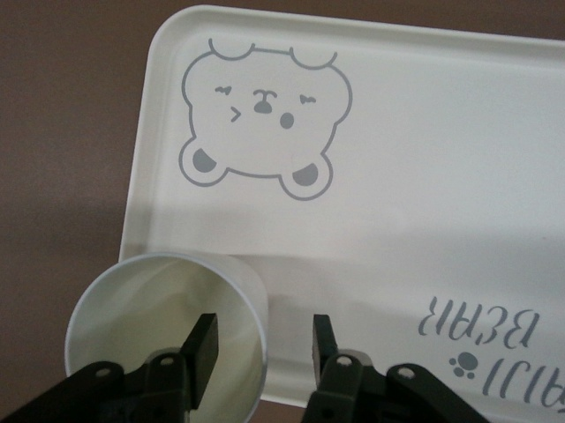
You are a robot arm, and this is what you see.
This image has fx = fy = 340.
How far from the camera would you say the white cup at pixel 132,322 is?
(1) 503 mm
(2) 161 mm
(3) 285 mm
2
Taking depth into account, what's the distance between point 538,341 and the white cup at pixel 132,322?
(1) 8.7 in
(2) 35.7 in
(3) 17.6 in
1
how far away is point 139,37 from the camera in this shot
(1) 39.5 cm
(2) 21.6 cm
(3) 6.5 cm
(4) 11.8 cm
2
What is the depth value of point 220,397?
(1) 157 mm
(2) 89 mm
1
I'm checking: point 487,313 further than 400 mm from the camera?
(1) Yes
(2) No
2
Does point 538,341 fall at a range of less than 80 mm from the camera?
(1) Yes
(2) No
2
